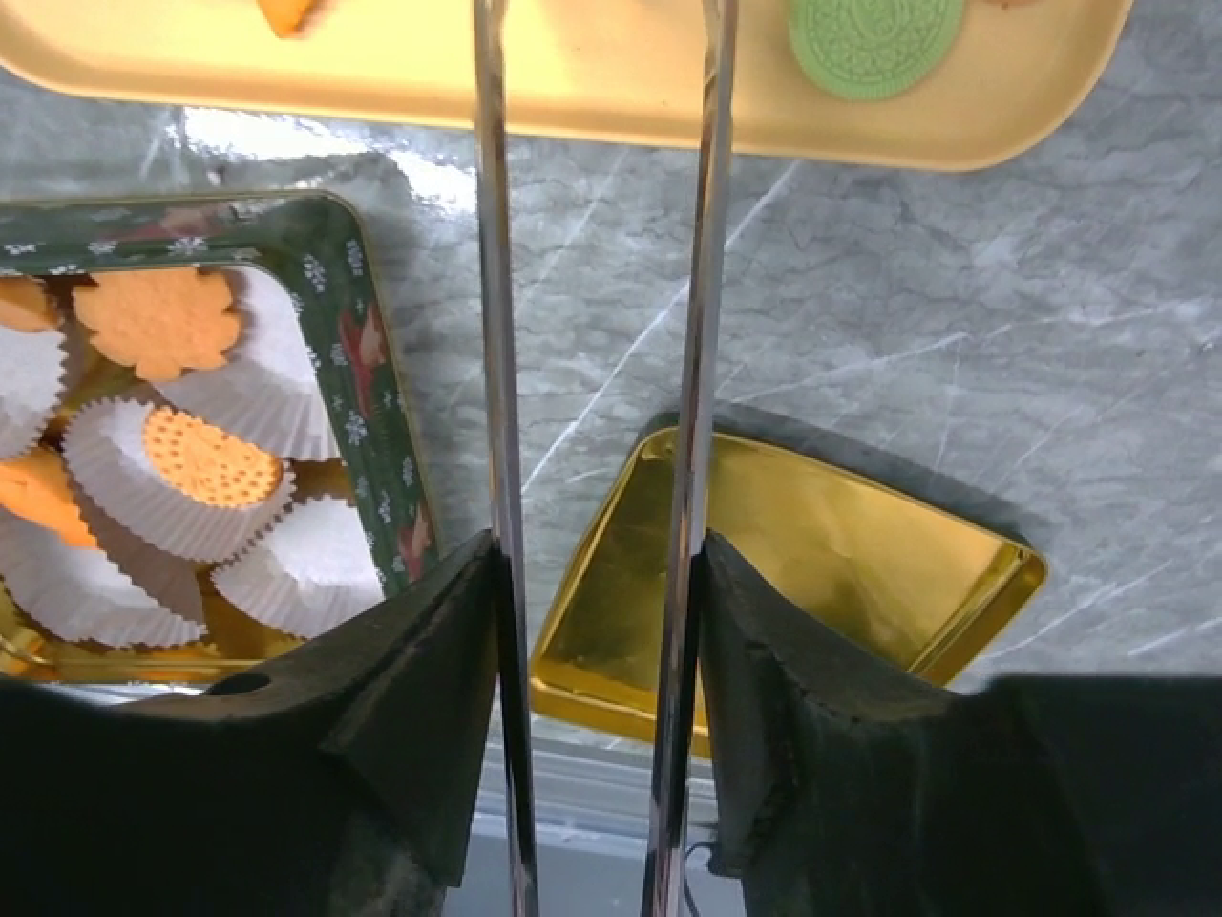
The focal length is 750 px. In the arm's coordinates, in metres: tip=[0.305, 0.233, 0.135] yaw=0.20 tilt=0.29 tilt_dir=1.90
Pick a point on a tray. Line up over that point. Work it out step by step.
Tray: at (608, 71)
Where the gripper would land: (627, 306)
Gap right in the image ≈ -0.004 m
Gap up in the image ≈ 0.071 m
Image right, in the arm's axes = (cos(yaw), sin(yaw)) = (cos(0.20), sin(0.20)) = (0.980, 0.199)
Image up, in the arm's axes = (-sin(yaw), cos(yaw)) = (-0.199, 0.980)
Move = gap right · image right + gap up · image up = -0.004 · (0.980, 0.199) + 0.071 · (-0.199, 0.980) = (-0.018, 0.069) m
Goal = tip + move = (0.305, 0.233) + (-0.018, 0.069) = (0.287, 0.302) m
Distance to move = √((-0.018)² + 0.069²) = 0.071 m
Lined up already (within 0.02 m)? 0.071 ≥ 0.02, so no
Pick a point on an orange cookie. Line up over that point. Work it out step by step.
Orange cookie: at (163, 323)
Where the gripper would land: (627, 306)
Gap right in the image ≈ -0.144 m
Gap up in the image ≈ 0.004 m
Image right, in the arm's axes = (cos(yaw), sin(yaw)) = (cos(0.20), sin(0.20)) = (0.980, 0.199)
Image up, in the arm's axes = (-sin(yaw), cos(yaw)) = (-0.199, 0.980)
Move = gap right · image right + gap up · image up = -0.144 · (0.980, 0.199) + 0.004 · (-0.199, 0.980) = (-0.142, -0.025) m
Goal = tip + move = (0.305, 0.233) + (-0.142, -0.025) = (0.163, 0.208) m
Distance to move = √((-0.142)² + (-0.025)²) = 0.144 m
Lined up already (within 0.02 m)? 0.144 ≥ 0.02, so no
